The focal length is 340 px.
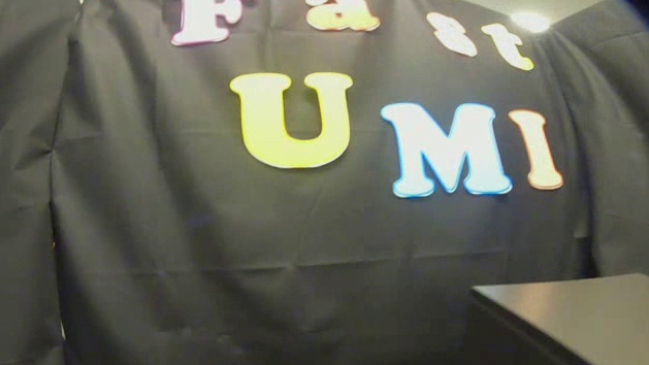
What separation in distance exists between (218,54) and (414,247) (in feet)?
2.673

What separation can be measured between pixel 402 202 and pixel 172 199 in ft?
1.933

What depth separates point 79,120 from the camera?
69.5 centimetres

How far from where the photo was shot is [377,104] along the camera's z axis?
0.943 meters

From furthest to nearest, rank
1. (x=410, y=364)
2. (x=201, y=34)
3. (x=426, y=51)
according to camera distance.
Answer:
(x=426, y=51), (x=201, y=34), (x=410, y=364)

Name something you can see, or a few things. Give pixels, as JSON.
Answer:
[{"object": "dark table", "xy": [604, 327]}]

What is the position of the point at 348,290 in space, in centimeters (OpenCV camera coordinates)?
(6.9, 31.0, 82.7)

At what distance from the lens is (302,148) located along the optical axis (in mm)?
879

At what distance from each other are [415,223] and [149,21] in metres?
1.038

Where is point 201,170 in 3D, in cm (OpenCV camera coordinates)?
(-29.7, -4.1, 79.7)

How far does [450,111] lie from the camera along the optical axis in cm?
94.6

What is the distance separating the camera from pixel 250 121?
865mm

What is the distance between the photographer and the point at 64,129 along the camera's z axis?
66.9 centimetres

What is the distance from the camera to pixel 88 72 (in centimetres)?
73.2

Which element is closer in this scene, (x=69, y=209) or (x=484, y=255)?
(x=69, y=209)

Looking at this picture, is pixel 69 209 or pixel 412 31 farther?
pixel 412 31

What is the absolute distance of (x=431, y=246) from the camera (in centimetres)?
87.0

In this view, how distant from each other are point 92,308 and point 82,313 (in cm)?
3.5
